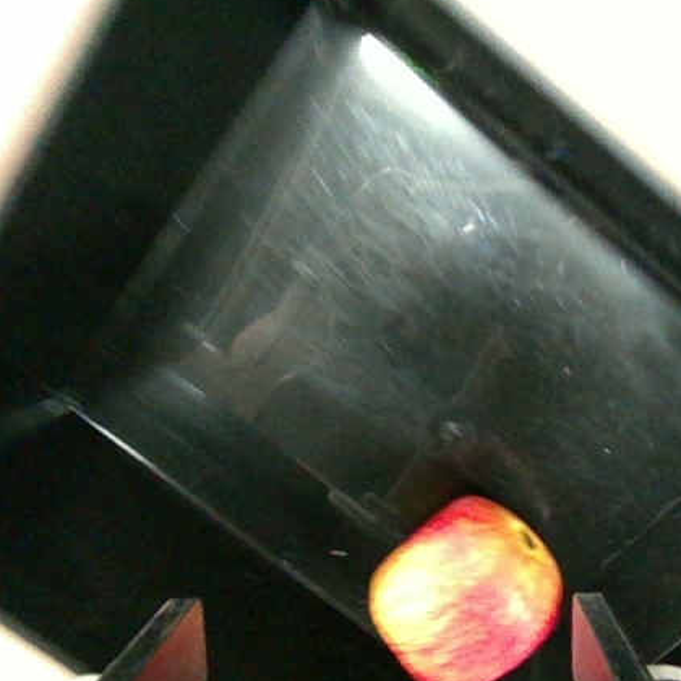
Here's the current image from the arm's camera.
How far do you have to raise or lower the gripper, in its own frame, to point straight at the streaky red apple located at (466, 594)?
down 3.1 centimeters
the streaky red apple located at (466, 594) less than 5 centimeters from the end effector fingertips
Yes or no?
no
